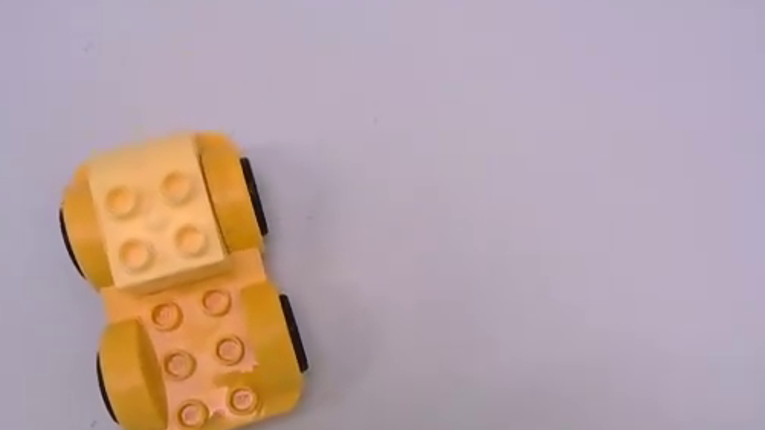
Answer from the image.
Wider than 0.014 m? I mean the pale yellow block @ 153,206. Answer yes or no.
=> yes
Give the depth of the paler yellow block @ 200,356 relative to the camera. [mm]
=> 186 mm
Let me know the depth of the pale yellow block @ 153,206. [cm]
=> 17.2 cm
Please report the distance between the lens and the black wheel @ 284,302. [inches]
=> 7.4 in
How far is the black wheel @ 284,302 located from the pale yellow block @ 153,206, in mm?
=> 48 mm
